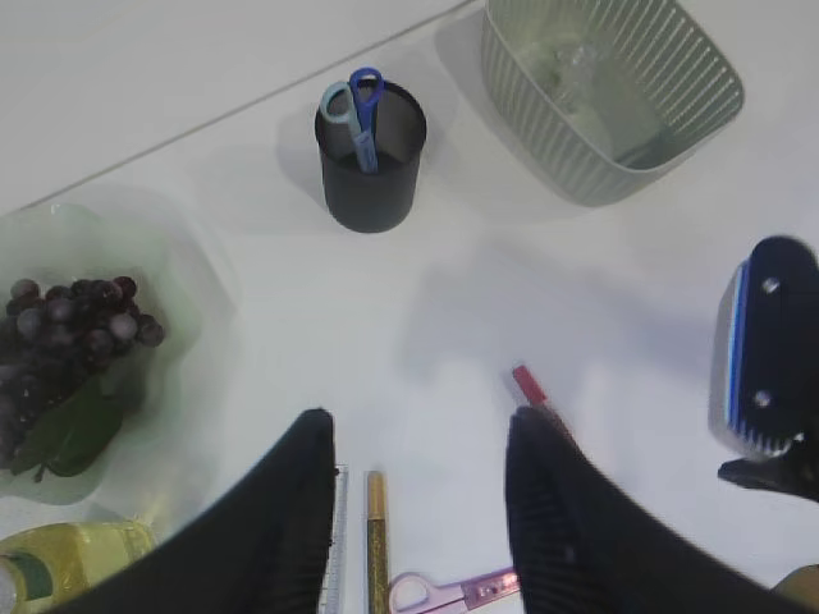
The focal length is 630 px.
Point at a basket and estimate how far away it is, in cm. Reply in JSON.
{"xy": [691, 122], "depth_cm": 56.2}
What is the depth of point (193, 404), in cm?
49.0
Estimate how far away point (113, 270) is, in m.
0.491
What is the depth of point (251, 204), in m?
0.548
